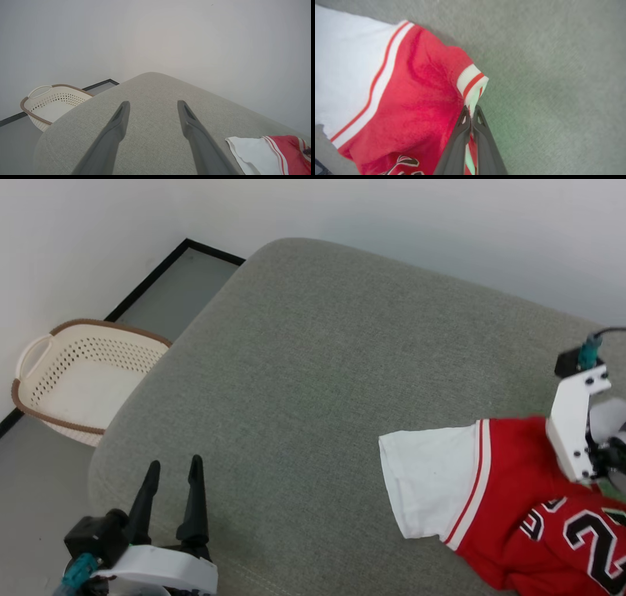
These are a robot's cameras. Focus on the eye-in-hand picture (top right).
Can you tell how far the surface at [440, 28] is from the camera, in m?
Estimated at 0.122 m.
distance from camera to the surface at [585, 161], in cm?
Its depth is about 14.4 cm.
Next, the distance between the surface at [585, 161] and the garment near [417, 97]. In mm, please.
About 217 mm, straight-line.
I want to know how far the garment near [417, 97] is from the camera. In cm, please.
About 11.4 cm.
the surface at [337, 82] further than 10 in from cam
no
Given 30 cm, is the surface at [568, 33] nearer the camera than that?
yes
